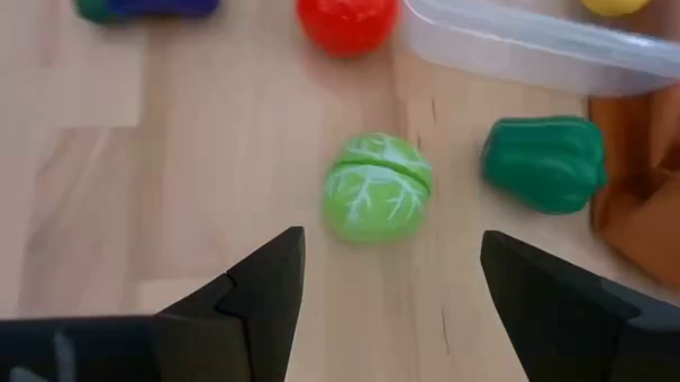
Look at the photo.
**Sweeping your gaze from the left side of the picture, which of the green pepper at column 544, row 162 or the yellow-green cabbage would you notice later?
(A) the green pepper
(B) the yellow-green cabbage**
A

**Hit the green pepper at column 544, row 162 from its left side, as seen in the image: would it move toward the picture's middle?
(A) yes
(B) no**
B

